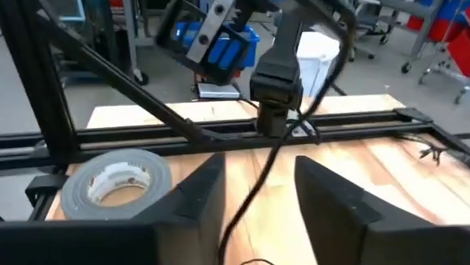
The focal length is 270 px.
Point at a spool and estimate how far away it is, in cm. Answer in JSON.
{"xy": [126, 168], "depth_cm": 38.4}
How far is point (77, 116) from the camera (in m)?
1.823
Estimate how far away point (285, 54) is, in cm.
44.5
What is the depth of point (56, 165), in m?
0.422
